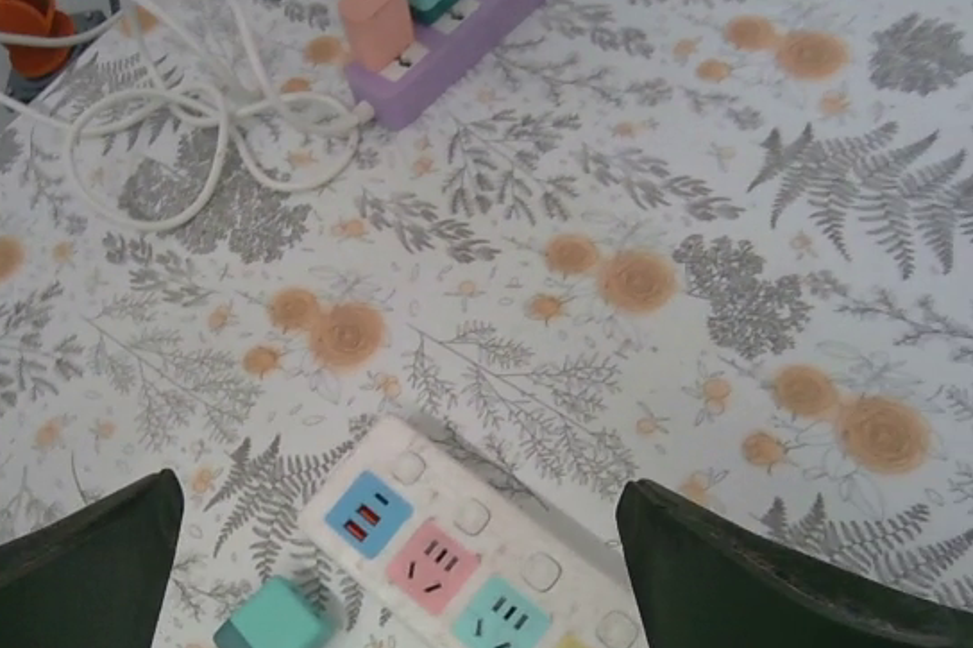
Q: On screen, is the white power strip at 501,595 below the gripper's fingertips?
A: yes
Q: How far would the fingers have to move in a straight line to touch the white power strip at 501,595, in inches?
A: ~7.8 in
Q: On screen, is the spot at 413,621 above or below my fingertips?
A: below
